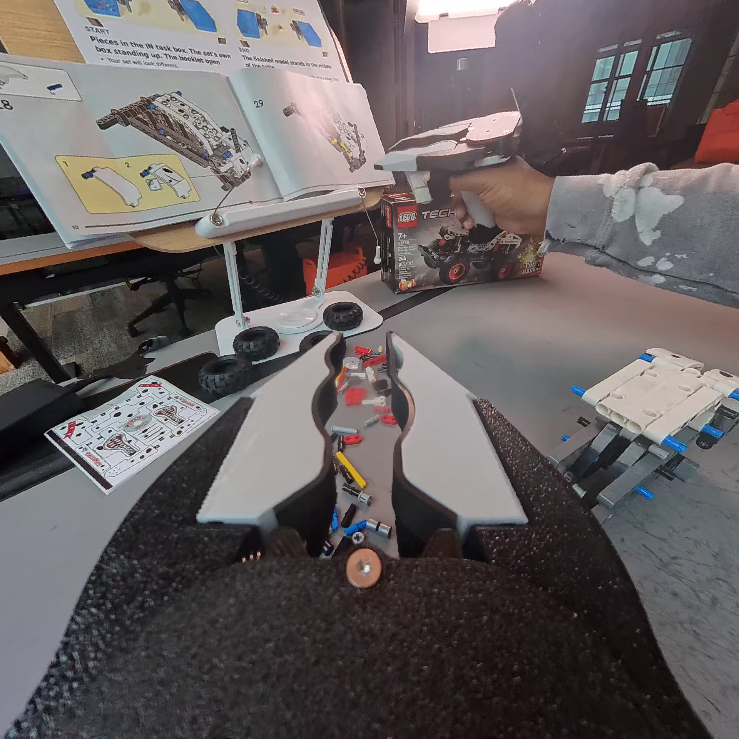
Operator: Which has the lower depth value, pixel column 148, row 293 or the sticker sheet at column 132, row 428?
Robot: the sticker sheet at column 132, row 428
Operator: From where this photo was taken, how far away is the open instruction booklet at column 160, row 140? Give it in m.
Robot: about 0.267 m
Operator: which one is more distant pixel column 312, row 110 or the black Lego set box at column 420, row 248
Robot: the black Lego set box at column 420, row 248
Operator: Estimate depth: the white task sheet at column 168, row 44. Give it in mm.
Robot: about 279 mm
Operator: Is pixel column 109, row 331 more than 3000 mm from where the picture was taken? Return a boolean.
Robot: false
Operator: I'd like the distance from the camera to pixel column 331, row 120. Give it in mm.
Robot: about 384 mm
